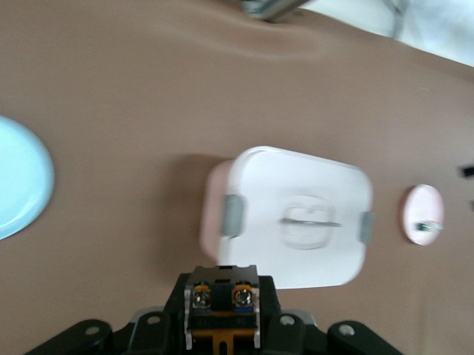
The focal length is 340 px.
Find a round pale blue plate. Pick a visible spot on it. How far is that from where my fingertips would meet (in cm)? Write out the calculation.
Where the fingertips would meet: at (225, 305), depth: about 16.4 cm
Round pale blue plate: at (9, 164), depth: about 49.9 cm
Ahead = object depth - fingertip depth = 49.9 - 16.4 = 33.5 cm
Right of the fingertips: about -34.4 cm
Down from the fingertips: about -8.2 cm
Straight-line distance = sqrt(ahead^2 + right^2 + down^2) = sqrt(33.5^2 + (-34.4)^2 + (-8.2)^2) = 48.7 cm
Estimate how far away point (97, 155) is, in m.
0.566
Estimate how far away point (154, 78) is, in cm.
61.1
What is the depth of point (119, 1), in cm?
57.5
